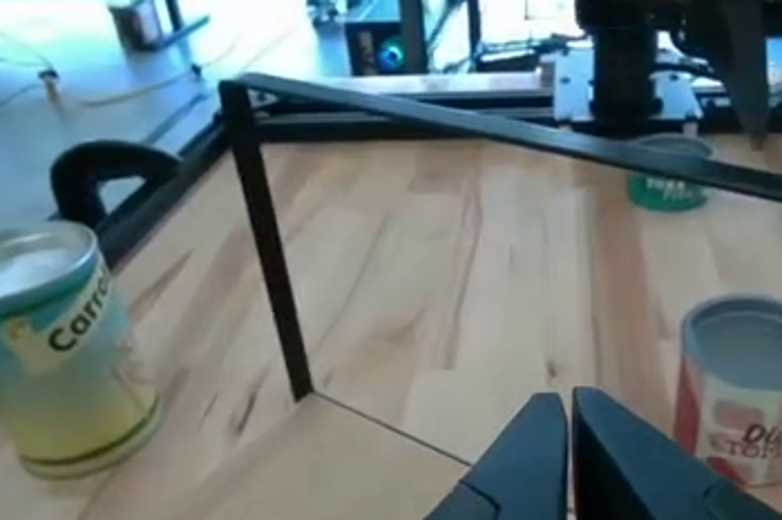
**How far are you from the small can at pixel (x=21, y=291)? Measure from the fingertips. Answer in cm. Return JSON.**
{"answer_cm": 27.0}

